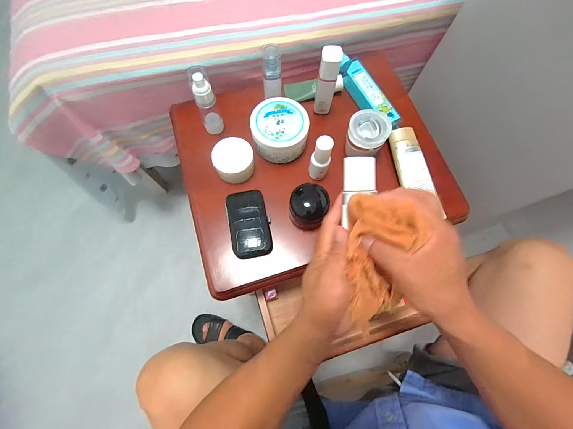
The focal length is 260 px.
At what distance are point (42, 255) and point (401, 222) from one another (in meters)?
1.203

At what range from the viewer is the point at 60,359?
79.6 cm

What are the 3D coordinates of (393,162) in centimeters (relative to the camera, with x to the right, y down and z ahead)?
(19.0, -9.3, 46.5)

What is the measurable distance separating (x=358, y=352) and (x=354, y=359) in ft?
0.072

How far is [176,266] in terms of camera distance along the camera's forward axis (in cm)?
93.5

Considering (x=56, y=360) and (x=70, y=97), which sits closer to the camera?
(x=70, y=97)

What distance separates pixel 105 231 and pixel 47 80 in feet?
1.992

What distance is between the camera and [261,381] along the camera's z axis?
29.3 centimetres

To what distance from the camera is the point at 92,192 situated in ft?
2.413

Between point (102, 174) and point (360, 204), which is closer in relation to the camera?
point (360, 204)

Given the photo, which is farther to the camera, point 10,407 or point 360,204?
point 10,407

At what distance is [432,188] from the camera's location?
0.442 m

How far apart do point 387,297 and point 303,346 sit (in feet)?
0.361

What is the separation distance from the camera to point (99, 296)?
856mm

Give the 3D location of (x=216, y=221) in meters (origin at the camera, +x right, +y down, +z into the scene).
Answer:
(-0.116, 0.011, 0.438)

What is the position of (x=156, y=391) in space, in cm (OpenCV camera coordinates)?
(-17.4, 23.8, 35.5)

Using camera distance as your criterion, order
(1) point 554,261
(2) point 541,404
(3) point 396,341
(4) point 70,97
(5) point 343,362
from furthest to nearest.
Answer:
(3) point 396,341 > (5) point 343,362 > (4) point 70,97 > (1) point 554,261 > (2) point 541,404

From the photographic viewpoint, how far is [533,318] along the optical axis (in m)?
0.410

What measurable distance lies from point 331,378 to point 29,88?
913 mm

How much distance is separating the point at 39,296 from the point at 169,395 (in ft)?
2.677

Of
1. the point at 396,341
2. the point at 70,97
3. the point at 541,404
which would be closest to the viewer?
the point at 541,404

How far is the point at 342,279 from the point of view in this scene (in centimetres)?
28.5

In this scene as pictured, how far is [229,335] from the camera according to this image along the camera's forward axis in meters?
0.779
